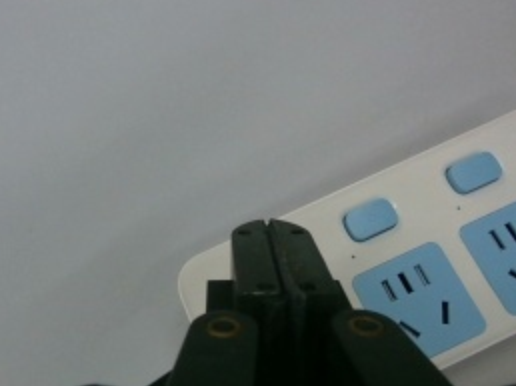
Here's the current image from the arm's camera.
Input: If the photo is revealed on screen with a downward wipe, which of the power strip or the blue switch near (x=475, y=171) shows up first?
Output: the blue switch
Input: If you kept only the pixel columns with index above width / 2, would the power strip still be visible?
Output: yes
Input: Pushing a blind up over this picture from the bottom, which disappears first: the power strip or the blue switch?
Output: the power strip
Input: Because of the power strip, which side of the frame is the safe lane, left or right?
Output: left
